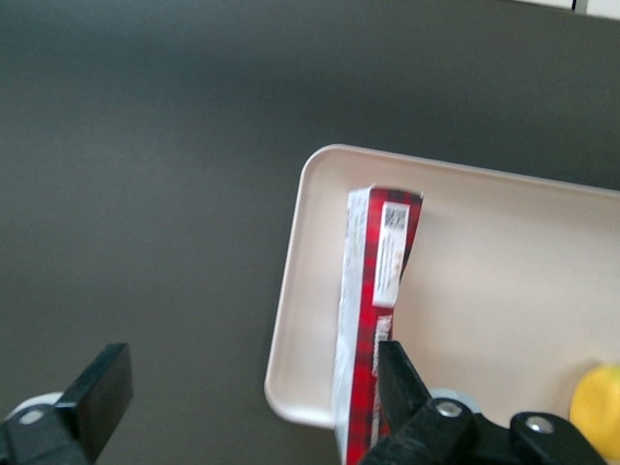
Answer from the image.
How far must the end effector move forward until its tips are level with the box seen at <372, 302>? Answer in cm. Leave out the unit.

13.9

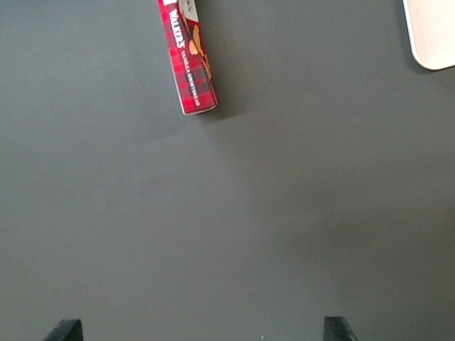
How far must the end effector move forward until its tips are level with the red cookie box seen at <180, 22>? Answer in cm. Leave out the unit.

37.2

